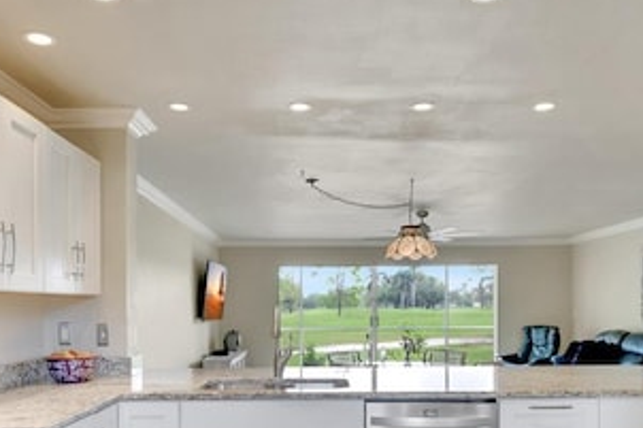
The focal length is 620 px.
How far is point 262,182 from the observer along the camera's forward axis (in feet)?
17.7

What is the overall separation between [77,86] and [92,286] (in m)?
1.03

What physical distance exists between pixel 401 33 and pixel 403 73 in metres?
0.43

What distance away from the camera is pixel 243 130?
3894 mm

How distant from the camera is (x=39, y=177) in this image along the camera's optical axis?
2791 millimetres

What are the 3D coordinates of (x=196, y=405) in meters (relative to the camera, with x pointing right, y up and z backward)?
(-0.58, -0.90, -2.75)

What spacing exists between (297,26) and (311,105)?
0.93 meters

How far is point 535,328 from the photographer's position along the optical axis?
9.77 meters

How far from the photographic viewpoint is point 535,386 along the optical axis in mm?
2959

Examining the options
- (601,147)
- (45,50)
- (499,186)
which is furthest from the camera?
(499,186)

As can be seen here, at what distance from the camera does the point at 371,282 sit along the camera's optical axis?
33.6 ft

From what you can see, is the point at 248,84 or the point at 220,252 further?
the point at 220,252

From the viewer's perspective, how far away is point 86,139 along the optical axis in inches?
140

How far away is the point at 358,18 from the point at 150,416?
6.36 feet

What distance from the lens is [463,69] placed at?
2976 millimetres

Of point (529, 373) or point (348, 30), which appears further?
point (529, 373)

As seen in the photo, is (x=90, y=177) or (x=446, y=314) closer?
(x=90, y=177)

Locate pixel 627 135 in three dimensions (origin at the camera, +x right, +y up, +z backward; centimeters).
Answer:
(195, 47, -410)

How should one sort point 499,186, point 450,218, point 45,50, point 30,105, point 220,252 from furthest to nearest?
point 220,252 > point 450,218 > point 499,186 > point 30,105 > point 45,50

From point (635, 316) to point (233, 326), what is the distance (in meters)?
5.84

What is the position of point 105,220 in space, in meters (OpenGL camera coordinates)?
(-1.23, -0.05, -3.49)

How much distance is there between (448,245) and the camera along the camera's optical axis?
10.2 metres

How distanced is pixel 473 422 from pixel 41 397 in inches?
77.6
